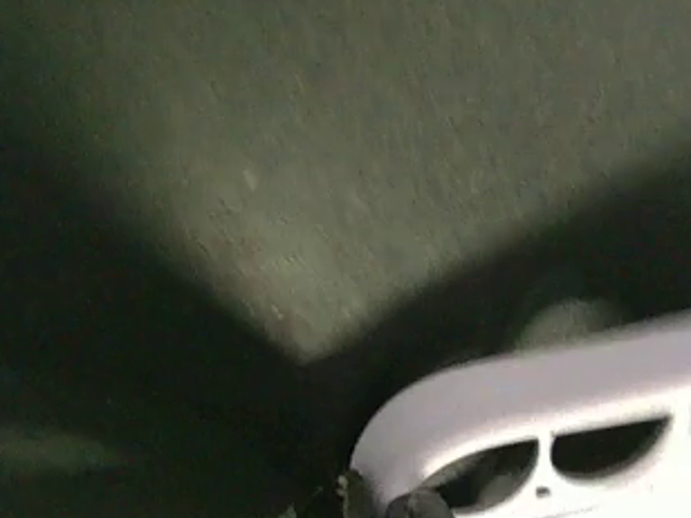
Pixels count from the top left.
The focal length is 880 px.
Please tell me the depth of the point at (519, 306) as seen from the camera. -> 10.5 cm, roughly.
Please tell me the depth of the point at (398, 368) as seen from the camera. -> 9.9 cm, roughly.
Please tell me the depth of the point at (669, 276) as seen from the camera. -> 11.6 cm, roughly.
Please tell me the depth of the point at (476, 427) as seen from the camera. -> 9.7 cm, roughly.
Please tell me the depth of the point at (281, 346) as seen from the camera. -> 9.0 cm, roughly.
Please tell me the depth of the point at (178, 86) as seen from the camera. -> 7.4 cm, roughly.
